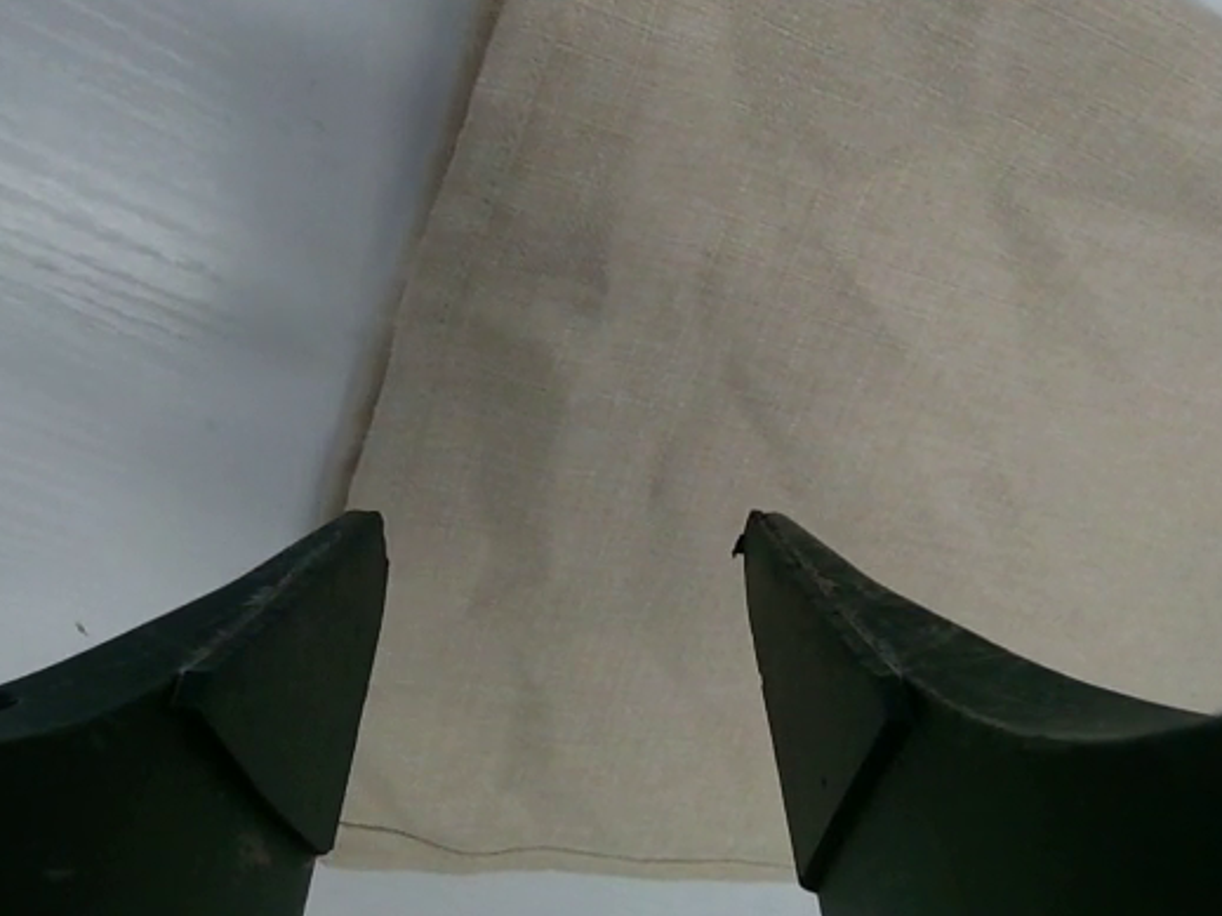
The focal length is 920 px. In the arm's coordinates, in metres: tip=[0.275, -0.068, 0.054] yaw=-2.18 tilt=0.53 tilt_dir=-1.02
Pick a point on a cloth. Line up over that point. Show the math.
Cloth: at (862, 210)
Going straight down, the gripper lands at: (521, 422)
Gap right in the image ≈ 0.072 m
Gap up in the image ≈ 0.040 m
Image right, in the arm's axes = (cos(yaw), sin(yaw)) = (cos(-2.18), sin(-2.18)) = (-0.572, -0.820)
Image up, in the arm's axes = (-sin(yaw), cos(yaw)) = (0.820, -0.572)
Move = gap right × image right + gap up × image up = 0.072 × (-0.572, -0.820) + 0.040 × (0.820, -0.572) = (-0.008, -0.082) m
Target = tip + move = (0.275, -0.068) + (-0.008, -0.082) = (0.267, -0.150) m
Length of the move = √((-0.008)² + (-0.082)²) = 0.082 m
Lined up before the move (within 0.02 m)? 0.082 ≥ 0.02, so no
